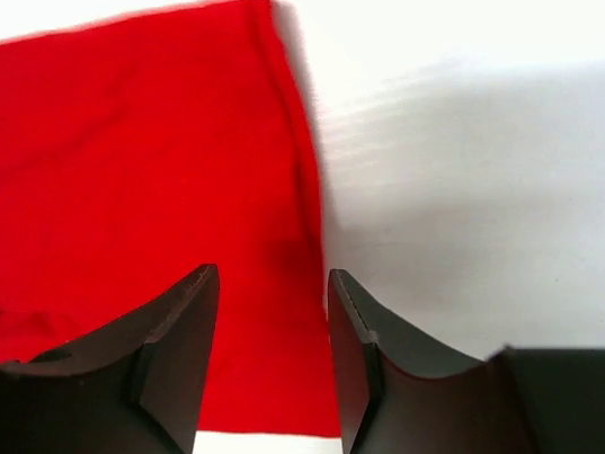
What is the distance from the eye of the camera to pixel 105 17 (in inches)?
6.88

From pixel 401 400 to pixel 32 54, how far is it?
20.9cm

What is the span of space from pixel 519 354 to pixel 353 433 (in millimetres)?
69

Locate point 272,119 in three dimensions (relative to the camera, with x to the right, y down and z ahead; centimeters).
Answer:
(-1.2, -4.3, 17.7)

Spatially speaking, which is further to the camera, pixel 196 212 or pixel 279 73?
pixel 196 212

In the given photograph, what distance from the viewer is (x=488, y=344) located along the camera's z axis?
0.202 metres

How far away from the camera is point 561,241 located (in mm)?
175

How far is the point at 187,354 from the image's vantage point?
110 mm

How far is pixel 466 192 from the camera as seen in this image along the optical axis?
0.175m

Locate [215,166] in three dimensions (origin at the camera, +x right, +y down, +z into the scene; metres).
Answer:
(-0.038, -0.026, 0.191)

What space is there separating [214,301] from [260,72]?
3.49 inches

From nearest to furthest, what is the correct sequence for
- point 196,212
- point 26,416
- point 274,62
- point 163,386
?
point 26,416 → point 163,386 → point 274,62 → point 196,212

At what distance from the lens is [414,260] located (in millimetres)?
192

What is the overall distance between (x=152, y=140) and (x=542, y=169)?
15.9 centimetres

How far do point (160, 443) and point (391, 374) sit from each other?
5.3 centimetres

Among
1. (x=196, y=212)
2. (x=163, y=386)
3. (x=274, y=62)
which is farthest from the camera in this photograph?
(x=196, y=212)

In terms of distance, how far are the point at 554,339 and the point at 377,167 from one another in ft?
0.359

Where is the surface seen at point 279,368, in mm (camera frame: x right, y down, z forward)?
(-12, 74, 229)

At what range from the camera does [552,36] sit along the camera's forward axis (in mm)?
149

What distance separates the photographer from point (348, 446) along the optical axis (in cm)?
10.2

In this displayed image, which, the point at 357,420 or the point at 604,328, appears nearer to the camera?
the point at 357,420

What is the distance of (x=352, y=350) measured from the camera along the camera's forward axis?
0.320 ft
